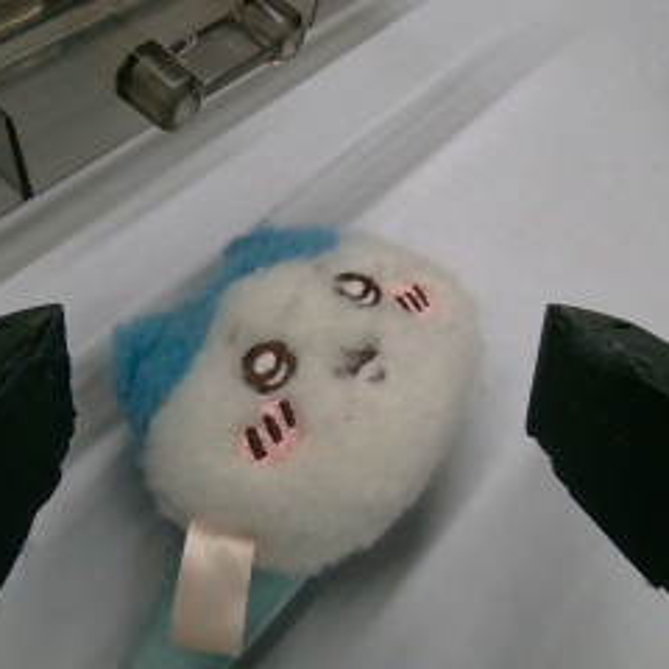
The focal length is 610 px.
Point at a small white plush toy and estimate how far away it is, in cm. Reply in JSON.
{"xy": [308, 405], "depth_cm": 8.9}
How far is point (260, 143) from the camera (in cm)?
15.7
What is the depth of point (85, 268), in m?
0.133
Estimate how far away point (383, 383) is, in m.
0.092
